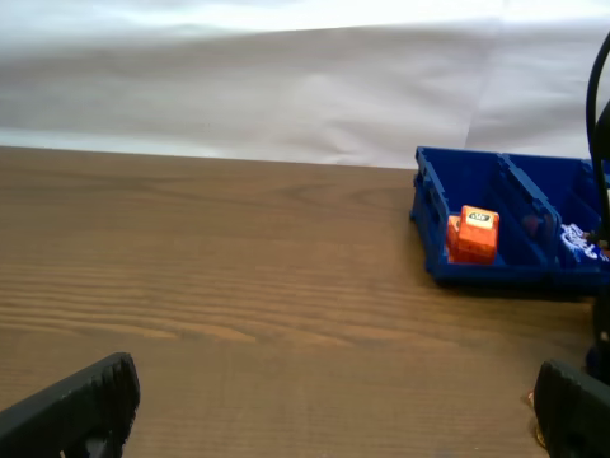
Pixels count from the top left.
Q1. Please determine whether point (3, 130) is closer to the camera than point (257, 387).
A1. no

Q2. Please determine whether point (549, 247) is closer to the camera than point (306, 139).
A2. yes

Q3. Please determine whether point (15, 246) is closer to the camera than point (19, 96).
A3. yes

